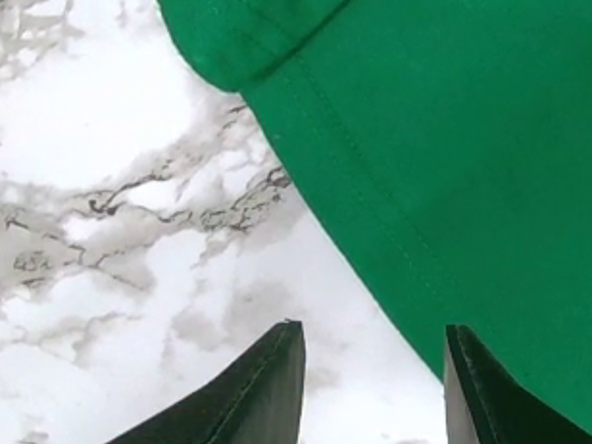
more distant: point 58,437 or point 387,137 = Point 58,437
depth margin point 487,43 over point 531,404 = 7.2 centimetres
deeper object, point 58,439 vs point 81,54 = Point 58,439
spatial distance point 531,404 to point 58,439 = 21.8 centimetres
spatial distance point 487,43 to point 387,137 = 3.4 centimetres
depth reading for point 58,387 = 26.6 centimetres
